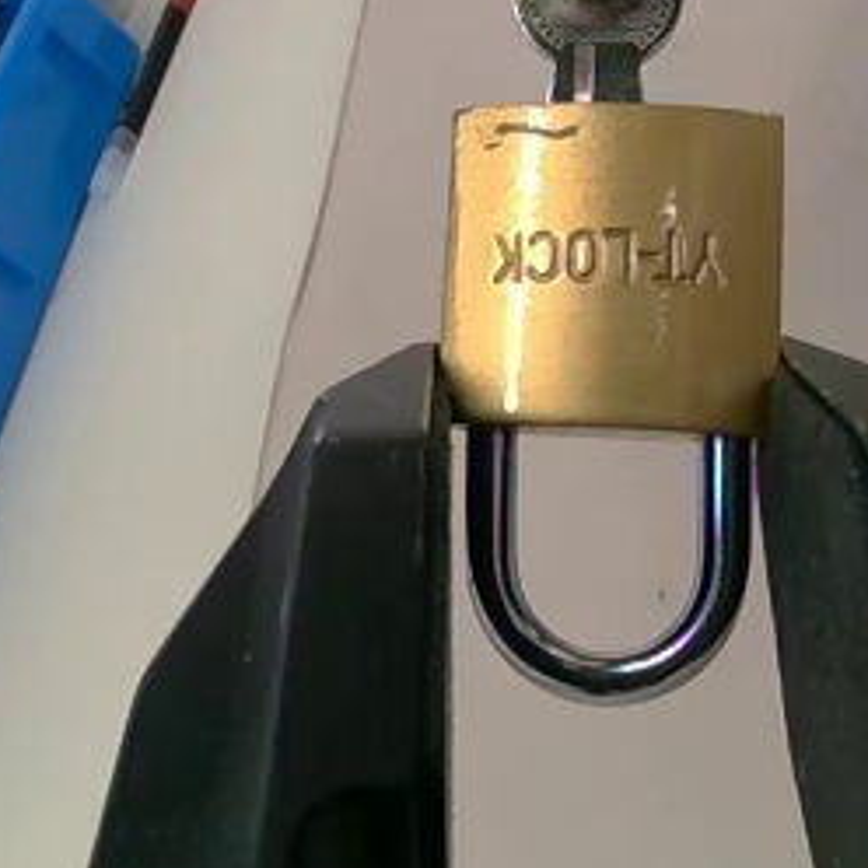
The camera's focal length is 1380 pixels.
- 1 cm wide hole, the brass padlock at column 614, row 229 pass or not
Answer yes or no.
- no
- Compute the depth of the brass padlock at column 614, row 229 in camera coordinates.
- It's 9.9 cm away.
